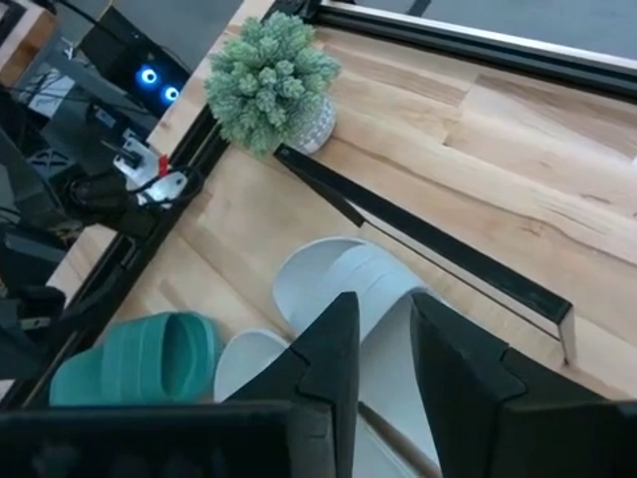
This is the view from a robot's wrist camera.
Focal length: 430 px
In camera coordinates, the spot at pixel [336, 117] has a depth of 52 centimeters.
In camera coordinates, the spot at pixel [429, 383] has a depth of 9 centimeters.
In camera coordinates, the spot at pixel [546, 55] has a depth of 39 centimeters.
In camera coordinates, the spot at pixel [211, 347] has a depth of 47 centimeters.
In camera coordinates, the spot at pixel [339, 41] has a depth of 57 centimeters.
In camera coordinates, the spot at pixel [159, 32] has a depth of 270 centimeters.
